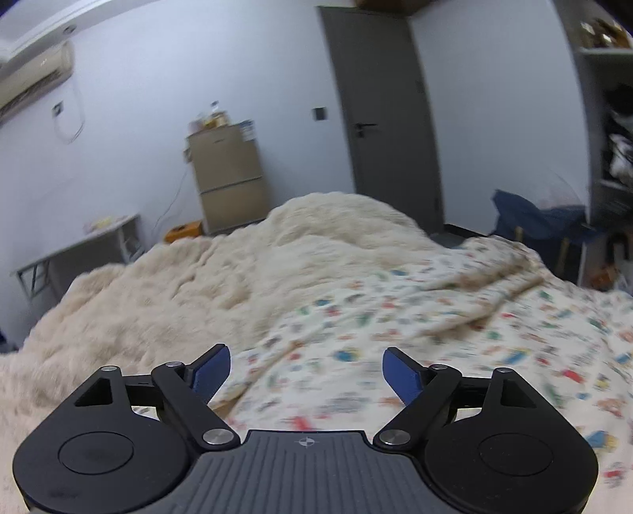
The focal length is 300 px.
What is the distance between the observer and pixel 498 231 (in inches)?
49.70

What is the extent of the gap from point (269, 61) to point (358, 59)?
0.67 meters

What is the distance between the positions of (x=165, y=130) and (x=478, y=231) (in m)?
2.40

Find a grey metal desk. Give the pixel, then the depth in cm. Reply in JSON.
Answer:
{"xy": [78, 245], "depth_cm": 143.1}

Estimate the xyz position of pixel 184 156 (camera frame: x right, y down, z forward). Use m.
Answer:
(-0.821, -0.851, 1.763)

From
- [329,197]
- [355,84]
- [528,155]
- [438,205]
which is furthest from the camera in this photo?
[438,205]

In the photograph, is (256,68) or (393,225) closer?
(393,225)

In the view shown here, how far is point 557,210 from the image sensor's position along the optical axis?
1.03 metres

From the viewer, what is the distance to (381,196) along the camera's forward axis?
2185 mm

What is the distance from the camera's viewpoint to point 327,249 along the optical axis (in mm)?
632

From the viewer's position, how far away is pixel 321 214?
778mm

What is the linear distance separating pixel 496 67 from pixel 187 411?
2182mm

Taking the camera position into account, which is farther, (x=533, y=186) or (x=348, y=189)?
(x=348, y=189)

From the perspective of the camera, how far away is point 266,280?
1.887 feet

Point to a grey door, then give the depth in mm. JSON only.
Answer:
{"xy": [384, 119], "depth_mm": 1960}

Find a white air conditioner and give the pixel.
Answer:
(34, 79)

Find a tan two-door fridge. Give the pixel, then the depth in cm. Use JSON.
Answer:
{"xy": [228, 178], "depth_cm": 153.8}

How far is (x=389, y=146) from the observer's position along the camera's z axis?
80.47 inches

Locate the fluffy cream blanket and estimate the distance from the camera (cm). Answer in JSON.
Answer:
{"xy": [190, 293], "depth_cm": 80.0}

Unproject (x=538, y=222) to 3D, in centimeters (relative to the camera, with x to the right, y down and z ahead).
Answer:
(105.8, -27.9, 103.7)

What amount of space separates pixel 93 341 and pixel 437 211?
254.3 cm

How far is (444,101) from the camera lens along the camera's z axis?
180.7cm
